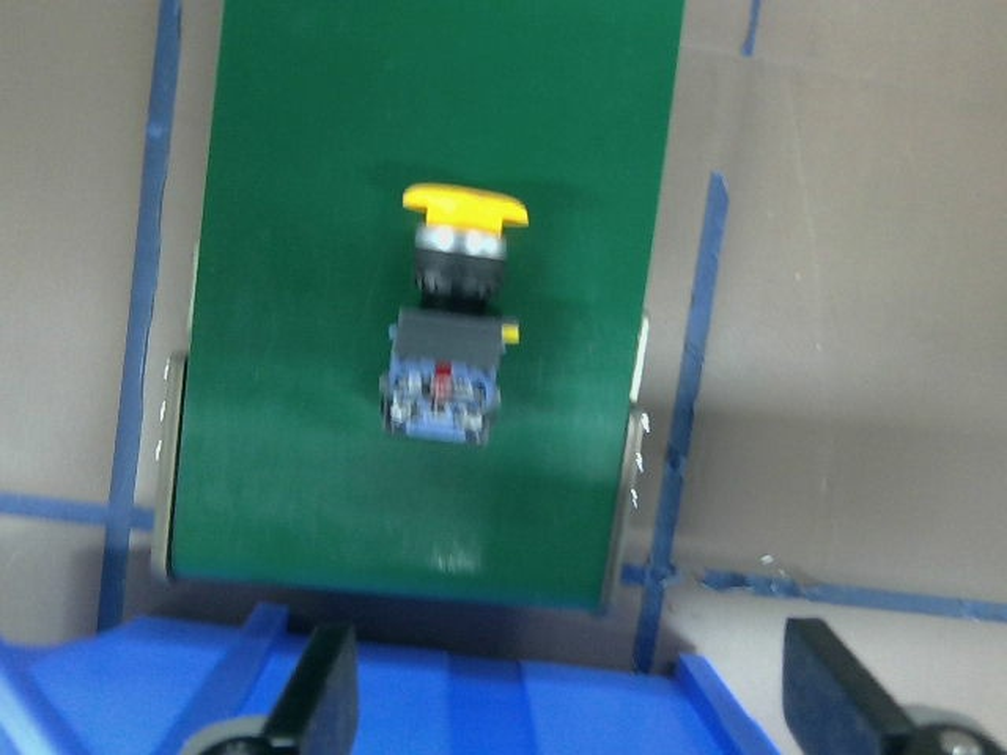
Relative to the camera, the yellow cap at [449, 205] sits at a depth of 23.0 centimetres.
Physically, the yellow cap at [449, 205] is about 4.2 centimetres in length.
